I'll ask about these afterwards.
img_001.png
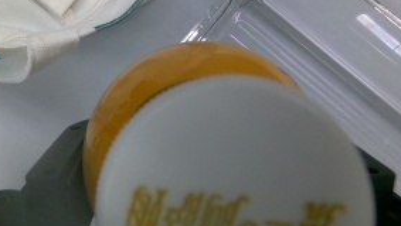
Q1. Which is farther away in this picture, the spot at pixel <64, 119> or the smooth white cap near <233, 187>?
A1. Depth comparison of the spot at pixel <64, 119> and the smooth white cap near <233, 187>: the farther is the spot at pixel <64, 119>.

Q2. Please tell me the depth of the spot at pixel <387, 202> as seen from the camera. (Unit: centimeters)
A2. From where the picture was taken, the spot at pixel <387, 202> is about 8 centimeters away.

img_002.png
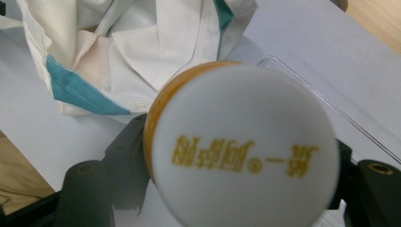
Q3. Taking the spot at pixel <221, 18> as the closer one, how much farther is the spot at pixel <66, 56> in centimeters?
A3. Relative to the spot at pixel <221, 18>, the spot at pixel <66, 56> is further back by 5 centimeters.

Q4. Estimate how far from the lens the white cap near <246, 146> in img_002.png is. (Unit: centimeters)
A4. The white cap near <246, 146> in img_002.png sits 6 centimeters from the camera.

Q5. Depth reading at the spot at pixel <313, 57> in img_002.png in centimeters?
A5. Along the camera's viewing axis, the spot at pixel <313, 57> in img_002.png is 30 centimeters out.

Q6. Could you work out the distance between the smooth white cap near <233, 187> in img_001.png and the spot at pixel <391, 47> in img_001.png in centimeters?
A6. As the crow flies, the smooth white cap near <233, 187> in img_001.png to the spot at pixel <391, 47> in img_001.png is 25 centimeters.

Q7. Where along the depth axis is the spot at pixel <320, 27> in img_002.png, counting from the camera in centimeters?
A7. The spot at pixel <320, 27> in img_002.png appears at a camera distance of 30 centimeters.

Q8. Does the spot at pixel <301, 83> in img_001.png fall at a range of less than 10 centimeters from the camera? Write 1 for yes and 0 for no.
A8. 0

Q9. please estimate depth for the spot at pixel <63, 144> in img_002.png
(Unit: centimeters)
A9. Relative to the camera, the spot at pixel <63, 144> in img_002.png sits at a depth of 32 centimeters.

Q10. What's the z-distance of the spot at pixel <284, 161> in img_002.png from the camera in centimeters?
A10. The camera is separated from the spot at pixel <284, 161> in img_002.png by 6 centimeters.

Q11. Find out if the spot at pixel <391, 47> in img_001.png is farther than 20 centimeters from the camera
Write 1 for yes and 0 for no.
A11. 1

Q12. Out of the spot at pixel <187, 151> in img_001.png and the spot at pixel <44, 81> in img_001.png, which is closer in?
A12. Between the spot at pixel <187, 151> in img_001.png and the spot at pixel <44, 81> in img_001.png, the one more in the foreground is the spot at pixel <187, 151> in img_001.png.

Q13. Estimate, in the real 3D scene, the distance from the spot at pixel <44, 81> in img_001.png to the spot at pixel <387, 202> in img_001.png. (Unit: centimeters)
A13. Straight-line distance, the spot at pixel <44, 81> in img_001.png to the spot at pixel <387, 202> in img_001.png: 25 centimeters.

